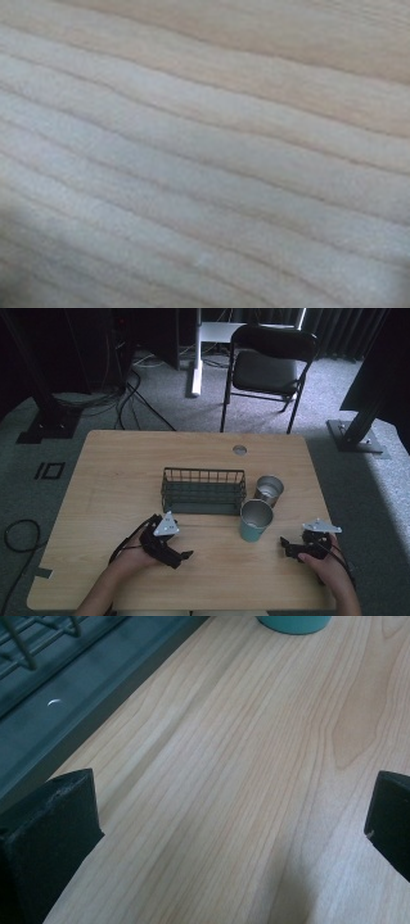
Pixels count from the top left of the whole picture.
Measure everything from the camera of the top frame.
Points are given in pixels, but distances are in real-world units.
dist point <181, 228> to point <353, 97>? around 4.9 cm
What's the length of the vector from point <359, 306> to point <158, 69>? around 6.6 cm
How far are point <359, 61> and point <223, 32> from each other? around 3.1 cm
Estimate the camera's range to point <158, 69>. around 12.9 cm
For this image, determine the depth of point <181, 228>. around 10.9 cm
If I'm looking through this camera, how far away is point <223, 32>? around 13.5 cm
